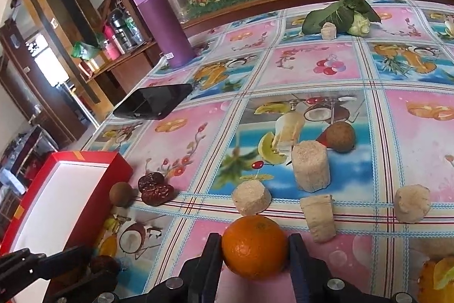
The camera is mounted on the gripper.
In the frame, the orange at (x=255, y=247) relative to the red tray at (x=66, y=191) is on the right.
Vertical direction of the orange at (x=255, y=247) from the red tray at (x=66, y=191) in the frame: down
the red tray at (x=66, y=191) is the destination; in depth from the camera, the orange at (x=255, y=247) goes farther
